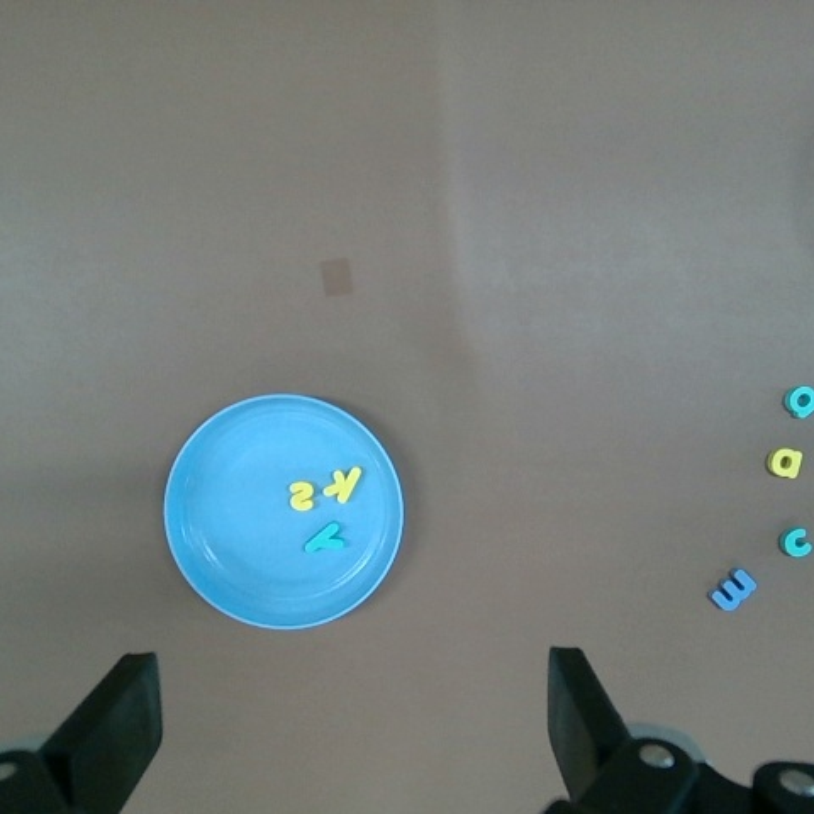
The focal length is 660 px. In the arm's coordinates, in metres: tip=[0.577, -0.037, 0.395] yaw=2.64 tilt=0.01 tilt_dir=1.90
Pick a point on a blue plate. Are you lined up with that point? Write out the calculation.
Blue plate: pixel (285, 555)
Where the gripper would land: (383, 446)
Offset right in the image: about -0.085 m
Offset up in the image: about -0.096 m
Image right, in the arm's axes = (cos(yaw), sin(yaw)) = (cos(2.64), sin(2.64)) = (-0.877, 0.481)
Image up, in the arm's axes = (-sin(yaw), cos(yaw)) = (-0.481, -0.877)
Move = offset right * image right + offset up * image up = -0.085 * (-0.877, 0.481) + (-0.096) * (-0.481, -0.877) = (0.121, 0.043) m
Target = tip + move = (0.577, -0.037) + (0.121, 0.043) = (0.698, 0.006) m
Distance to move = sqrt(0.121^2 + 0.043^2) = 0.128 m
Lined up (within 0.02 m)? 0.128 >= 0.02, so no
